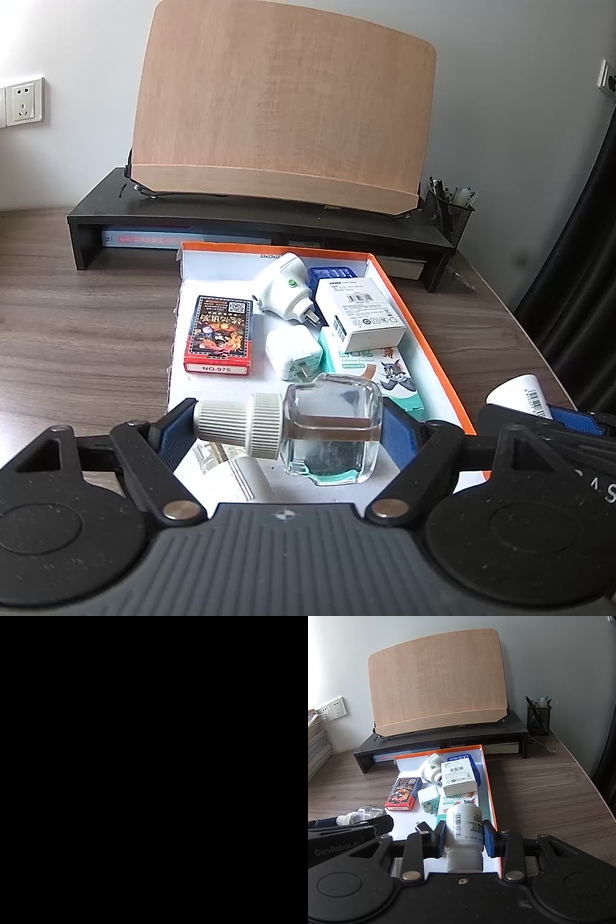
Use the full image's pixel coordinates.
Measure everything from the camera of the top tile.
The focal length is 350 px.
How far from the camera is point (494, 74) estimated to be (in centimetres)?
48.2

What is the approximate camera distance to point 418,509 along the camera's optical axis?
60mm

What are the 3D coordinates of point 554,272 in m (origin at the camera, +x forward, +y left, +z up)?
(0.691, -0.588, 0.089)

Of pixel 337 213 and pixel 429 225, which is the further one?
pixel 429 225

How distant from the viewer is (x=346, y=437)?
12.2 cm

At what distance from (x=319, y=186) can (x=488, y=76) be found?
426mm

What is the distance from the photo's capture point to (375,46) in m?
0.374

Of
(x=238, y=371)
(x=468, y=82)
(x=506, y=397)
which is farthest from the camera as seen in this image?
(x=468, y=82)

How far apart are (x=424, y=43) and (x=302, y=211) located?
31.6cm

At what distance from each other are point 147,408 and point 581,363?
825 millimetres

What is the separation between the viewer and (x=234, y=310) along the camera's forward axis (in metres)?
0.338

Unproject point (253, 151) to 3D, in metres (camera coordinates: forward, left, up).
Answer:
(0.407, 0.066, 0.196)

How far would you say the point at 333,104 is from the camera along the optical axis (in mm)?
400

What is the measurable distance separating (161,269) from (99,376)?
0.582 ft

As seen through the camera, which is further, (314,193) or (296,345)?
(314,193)

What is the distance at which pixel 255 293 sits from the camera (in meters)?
0.356

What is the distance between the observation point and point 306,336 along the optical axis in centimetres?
31.6
